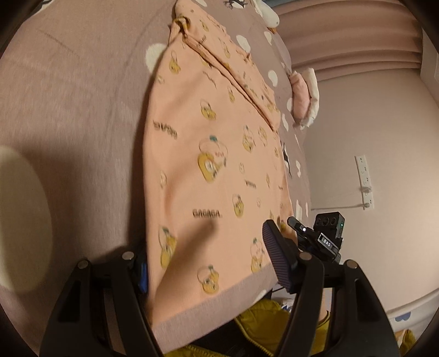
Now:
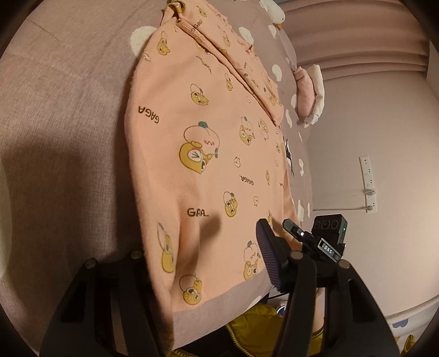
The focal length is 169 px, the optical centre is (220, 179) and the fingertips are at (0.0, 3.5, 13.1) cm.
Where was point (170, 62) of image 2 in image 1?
[181, 80]
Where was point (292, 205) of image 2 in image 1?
[290, 205]
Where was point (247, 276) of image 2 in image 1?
[254, 270]
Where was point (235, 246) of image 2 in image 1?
[243, 243]
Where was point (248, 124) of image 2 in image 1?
[249, 132]
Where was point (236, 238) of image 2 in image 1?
[243, 235]
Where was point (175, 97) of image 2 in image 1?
[188, 113]
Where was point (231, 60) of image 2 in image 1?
[233, 73]
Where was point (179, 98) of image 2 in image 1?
[192, 114]
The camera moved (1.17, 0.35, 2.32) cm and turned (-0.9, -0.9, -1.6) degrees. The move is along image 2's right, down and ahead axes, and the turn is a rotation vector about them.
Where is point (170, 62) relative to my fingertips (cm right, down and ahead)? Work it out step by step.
In image 1: (181, 80)
Lens distortion: too large to triangulate
Depth by eye ≈ 11.8 cm
Right of the camera ≈ -4.4 cm
Down from the camera ≈ -10.4 cm
From the fingertips = (right, down, depth) − fingertips = (-4.4, -10.4, 11.8) − (0.0, 3.5, 13.1) = (-4.4, -13.9, -1.3) cm
If I closed now, would that point be between the fingertips? no
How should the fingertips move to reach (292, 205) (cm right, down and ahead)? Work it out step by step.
In image 1: (290, 205)
Lens distortion: small
Corrected for the turn = (290, 205) rotated by (0.9, 0.9, 1.6) degrees = (292, 204)
Disparity in y = 204 − 205 = -1 px, too small to triangulate
Depth by eye ≈ 34.3 cm
Right of the camera ≈ 15.7 cm
Down from the camera ≈ 5.7 cm
From the fingertips = (right, down, depth) − fingertips = (15.7, 5.7, 34.3) − (0.0, 3.5, 13.1) = (15.7, 2.2, 21.2) cm
If I closed now, would that point be between the fingertips? no
